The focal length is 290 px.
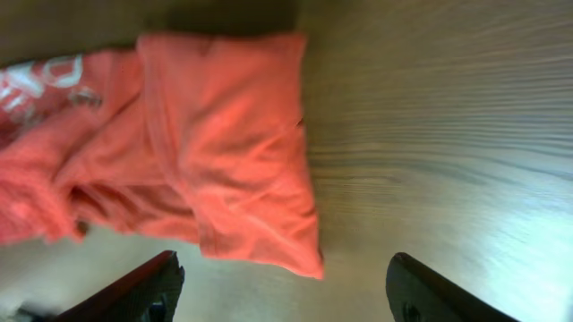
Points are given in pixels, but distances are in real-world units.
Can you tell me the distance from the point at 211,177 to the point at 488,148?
0.170 m

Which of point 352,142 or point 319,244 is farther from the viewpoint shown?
point 319,244

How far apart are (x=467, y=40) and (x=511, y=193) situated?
91 millimetres

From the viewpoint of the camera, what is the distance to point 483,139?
0.162 metres

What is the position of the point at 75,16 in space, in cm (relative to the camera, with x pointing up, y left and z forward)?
(12.2, 17.6, 24.3)

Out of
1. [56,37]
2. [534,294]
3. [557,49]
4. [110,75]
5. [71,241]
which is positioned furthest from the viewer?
[71,241]

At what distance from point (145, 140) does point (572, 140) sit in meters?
0.282

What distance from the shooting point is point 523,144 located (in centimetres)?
15.5

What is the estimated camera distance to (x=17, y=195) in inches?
13.71

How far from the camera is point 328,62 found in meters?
0.179

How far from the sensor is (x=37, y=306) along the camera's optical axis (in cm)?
57.4

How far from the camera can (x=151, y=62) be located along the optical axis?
0.648 ft

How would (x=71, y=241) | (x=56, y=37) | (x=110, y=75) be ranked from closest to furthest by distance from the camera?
(x=110, y=75) → (x=56, y=37) → (x=71, y=241)

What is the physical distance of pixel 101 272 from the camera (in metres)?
0.408

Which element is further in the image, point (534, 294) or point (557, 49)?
point (534, 294)

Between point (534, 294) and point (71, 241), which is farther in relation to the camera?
point (71, 241)

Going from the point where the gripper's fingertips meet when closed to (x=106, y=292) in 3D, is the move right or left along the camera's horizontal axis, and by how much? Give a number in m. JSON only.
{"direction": "left", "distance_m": 0.040}

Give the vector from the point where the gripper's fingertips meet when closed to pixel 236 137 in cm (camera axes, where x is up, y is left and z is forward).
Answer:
(5.0, 3.0, 8.9)

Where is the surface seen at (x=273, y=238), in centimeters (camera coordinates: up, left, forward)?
(-5.9, 0.8, 21.9)

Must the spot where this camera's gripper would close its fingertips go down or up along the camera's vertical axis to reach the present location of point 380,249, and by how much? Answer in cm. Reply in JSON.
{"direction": "down", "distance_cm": 3.2}

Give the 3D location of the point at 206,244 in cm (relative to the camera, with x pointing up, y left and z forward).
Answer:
(-7.3, 6.7, 25.0)

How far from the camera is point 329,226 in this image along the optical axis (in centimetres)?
22.5

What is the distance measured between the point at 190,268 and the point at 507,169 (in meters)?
0.301

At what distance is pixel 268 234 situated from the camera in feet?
0.719

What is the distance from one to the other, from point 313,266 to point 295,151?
0.096 m

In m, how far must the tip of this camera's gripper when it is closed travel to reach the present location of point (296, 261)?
0.139

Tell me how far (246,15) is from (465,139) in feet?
0.503
